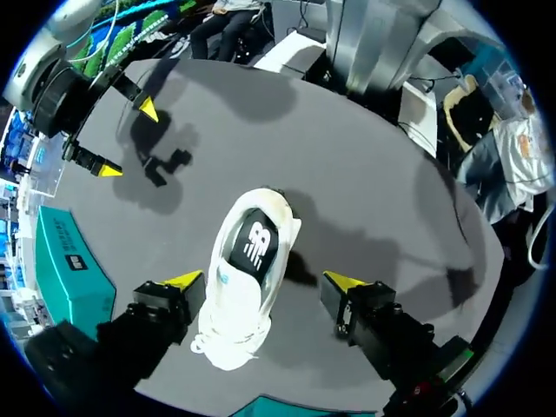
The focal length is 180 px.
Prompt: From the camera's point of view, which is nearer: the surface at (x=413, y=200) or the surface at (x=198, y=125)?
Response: surface at (x=413, y=200)

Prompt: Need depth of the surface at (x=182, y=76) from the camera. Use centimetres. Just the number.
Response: 35.0

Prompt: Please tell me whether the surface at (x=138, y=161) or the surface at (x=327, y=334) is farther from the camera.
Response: surface at (x=138, y=161)

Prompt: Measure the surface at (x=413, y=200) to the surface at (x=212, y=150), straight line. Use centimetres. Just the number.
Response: 37.9

